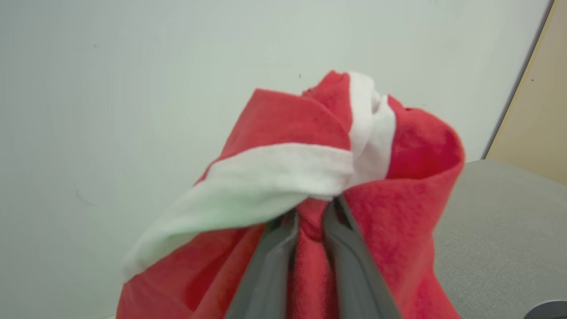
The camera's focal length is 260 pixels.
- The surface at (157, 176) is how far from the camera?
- about 19.6 in
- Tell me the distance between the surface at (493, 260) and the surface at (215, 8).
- about 26.1 in
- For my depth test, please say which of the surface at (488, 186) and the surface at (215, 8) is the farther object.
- the surface at (488, 186)
